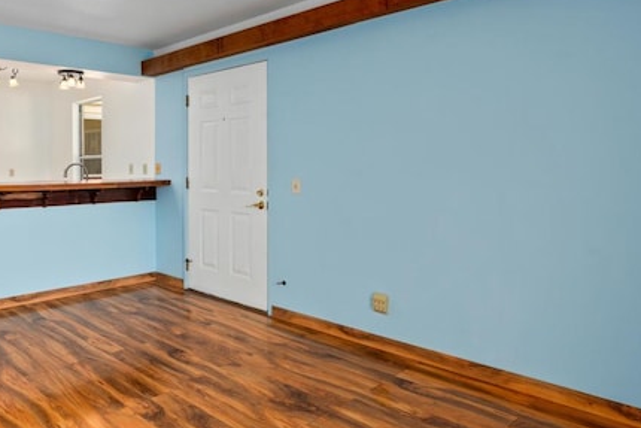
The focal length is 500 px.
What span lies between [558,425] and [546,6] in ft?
6.99

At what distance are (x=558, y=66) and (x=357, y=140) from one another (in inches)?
51.6

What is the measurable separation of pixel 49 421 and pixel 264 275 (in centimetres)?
213

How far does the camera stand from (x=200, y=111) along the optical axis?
471 centimetres

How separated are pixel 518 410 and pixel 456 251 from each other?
2.98 ft

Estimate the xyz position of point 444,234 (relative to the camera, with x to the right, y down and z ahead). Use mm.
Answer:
(754, 126, 3190)

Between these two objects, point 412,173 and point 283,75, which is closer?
point 412,173

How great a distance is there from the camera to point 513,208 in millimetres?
2929

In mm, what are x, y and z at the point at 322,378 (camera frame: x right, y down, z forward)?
(4, 972, 3021)

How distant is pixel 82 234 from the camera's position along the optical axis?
474 cm

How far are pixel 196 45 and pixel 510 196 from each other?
3061 millimetres

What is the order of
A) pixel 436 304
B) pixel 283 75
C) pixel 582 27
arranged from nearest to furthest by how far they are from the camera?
pixel 582 27 → pixel 436 304 → pixel 283 75

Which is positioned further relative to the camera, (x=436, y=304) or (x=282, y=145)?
(x=282, y=145)

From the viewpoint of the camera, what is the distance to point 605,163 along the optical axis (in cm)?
264

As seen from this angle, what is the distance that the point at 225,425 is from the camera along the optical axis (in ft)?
7.92

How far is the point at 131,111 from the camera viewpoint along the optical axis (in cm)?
566

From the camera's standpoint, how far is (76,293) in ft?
15.4

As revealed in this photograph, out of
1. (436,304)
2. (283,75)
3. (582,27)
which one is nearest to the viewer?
(582,27)

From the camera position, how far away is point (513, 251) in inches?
116

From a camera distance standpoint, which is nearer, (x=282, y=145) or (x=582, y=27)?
(x=582, y=27)

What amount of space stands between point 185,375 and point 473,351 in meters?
1.72

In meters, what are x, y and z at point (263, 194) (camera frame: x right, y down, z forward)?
(-0.50, -0.17, 4.23)

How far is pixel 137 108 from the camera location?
18.2 ft
